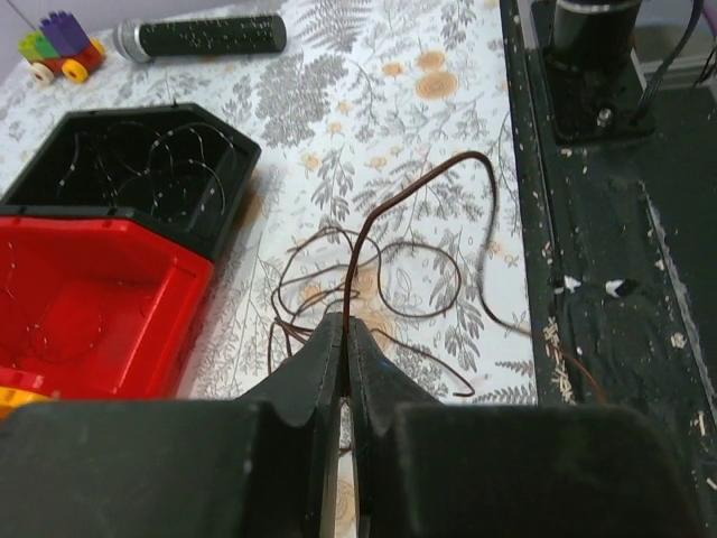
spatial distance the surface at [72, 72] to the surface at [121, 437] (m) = 0.708
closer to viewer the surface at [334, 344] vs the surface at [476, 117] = surface at [334, 344]
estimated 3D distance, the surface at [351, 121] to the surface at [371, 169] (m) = 0.070
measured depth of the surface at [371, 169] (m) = 0.381
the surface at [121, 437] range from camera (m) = 0.032
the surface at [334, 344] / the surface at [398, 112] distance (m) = 0.348
